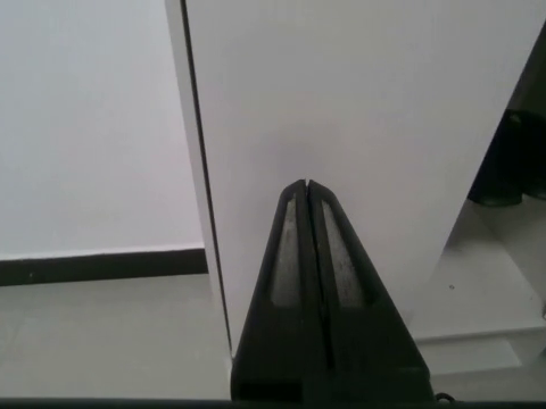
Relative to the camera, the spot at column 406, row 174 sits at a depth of 0.308 m.
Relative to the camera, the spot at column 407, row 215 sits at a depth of 0.341 m.
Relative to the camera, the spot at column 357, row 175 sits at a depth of 0.302 m.
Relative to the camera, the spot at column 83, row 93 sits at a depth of 0.497 m.
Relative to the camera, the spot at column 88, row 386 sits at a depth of 0.585 m.
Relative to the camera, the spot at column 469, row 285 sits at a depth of 0.569 m.
